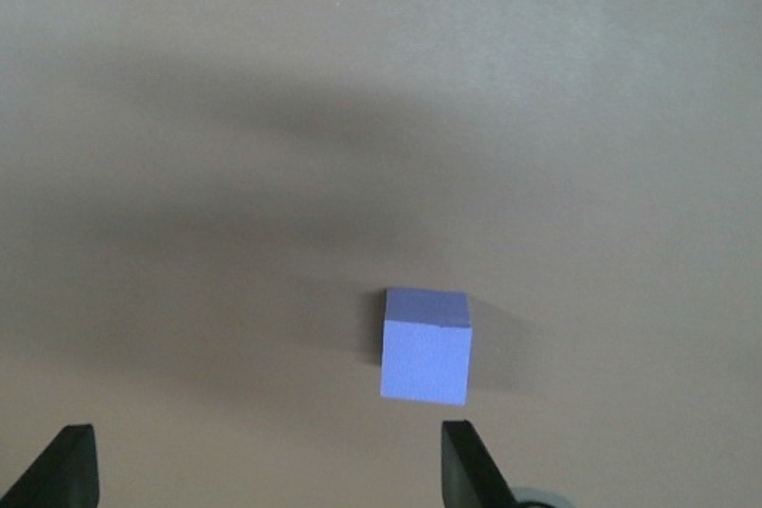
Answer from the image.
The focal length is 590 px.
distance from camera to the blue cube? 15.8 in.
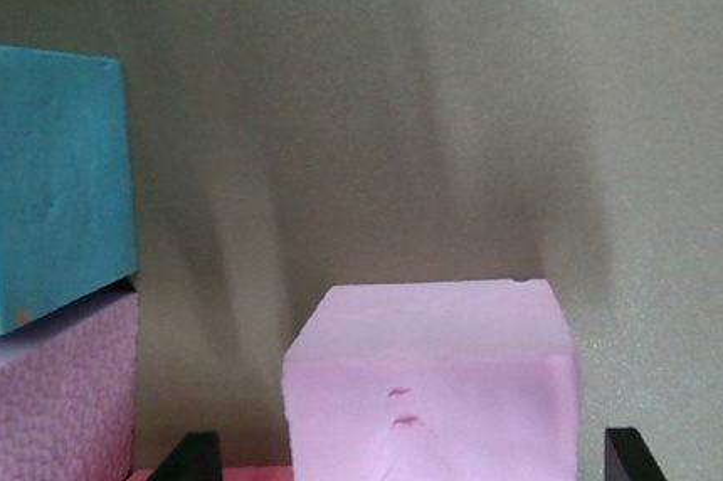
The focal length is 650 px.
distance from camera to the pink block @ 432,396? 5.0 in.
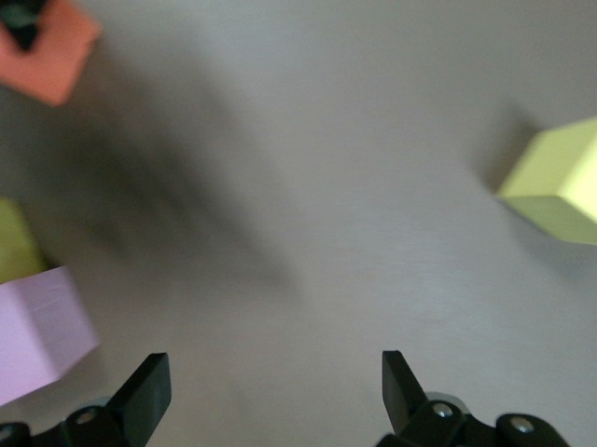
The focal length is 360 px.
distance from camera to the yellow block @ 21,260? 9.3 in.
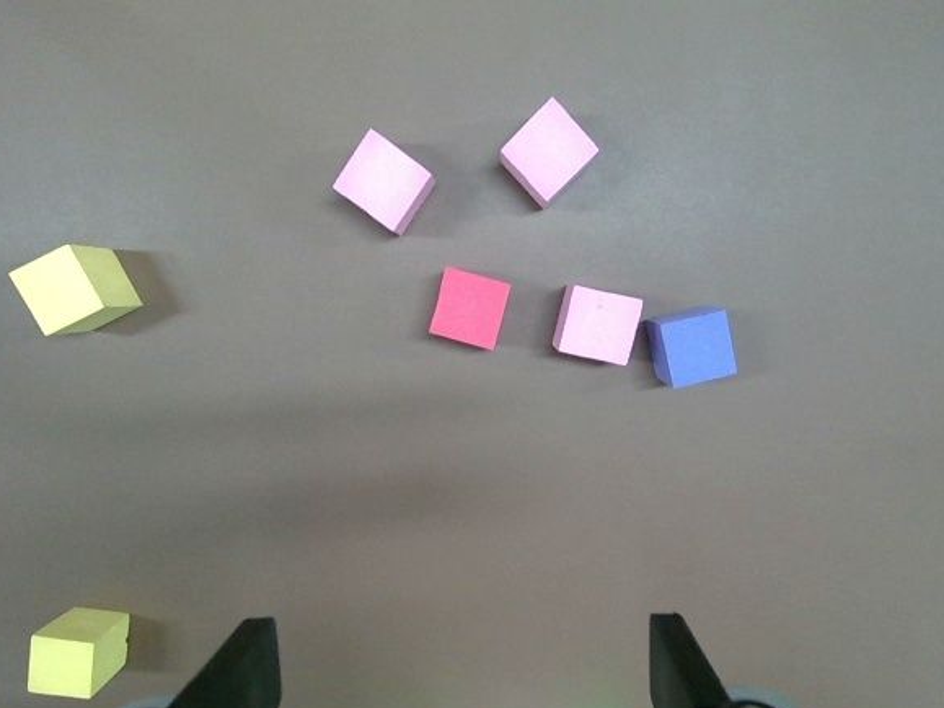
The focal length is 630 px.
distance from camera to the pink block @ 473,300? 21.9 in.
